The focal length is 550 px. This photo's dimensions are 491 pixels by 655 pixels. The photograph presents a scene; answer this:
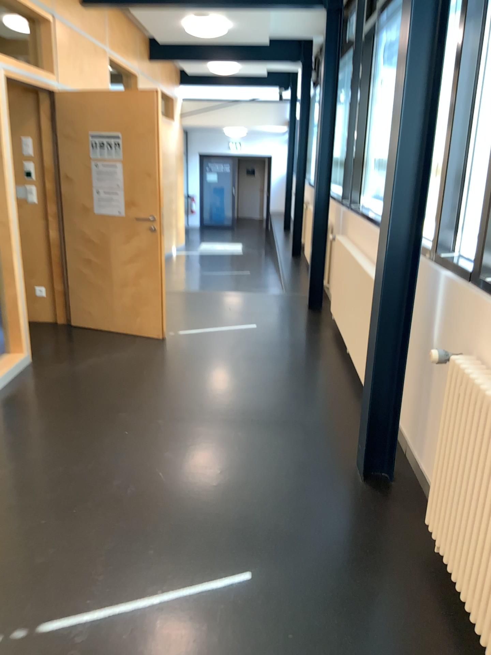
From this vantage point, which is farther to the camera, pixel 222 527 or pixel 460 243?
pixel 460 243

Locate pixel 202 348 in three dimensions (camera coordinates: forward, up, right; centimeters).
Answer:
(455, -23, -35)

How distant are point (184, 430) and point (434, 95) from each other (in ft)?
7.12

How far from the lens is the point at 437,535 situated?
208 cm

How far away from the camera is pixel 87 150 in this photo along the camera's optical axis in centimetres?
456

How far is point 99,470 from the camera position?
2760 millimetres

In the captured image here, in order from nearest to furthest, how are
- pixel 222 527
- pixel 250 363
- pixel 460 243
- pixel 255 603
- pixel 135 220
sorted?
1. pixel 255 603
2. pixel 222 527
3. pixel 460 243
4. pixel 250 363
5. pixel 135 220

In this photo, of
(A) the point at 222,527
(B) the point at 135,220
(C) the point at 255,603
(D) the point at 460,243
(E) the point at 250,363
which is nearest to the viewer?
(C) the point at 255,603

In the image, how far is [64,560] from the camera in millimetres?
2146

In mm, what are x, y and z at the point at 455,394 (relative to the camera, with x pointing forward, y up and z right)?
(2008, -271, 774)

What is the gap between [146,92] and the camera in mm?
4312

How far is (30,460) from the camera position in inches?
112

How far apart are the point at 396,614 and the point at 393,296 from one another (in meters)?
1.29

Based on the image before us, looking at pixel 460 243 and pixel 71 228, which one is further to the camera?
pixel 71 228

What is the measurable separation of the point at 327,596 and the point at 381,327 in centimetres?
117

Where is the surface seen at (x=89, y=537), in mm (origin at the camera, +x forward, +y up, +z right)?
(2275, -903, -645)

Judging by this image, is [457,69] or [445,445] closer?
[445,445]

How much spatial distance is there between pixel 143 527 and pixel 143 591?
360 mm

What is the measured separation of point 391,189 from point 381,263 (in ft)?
1.08

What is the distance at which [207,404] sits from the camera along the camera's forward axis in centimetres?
354

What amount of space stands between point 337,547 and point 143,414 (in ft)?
5.06

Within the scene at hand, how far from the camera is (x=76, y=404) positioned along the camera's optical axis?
3479 millimetres

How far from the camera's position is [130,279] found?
4746 mm
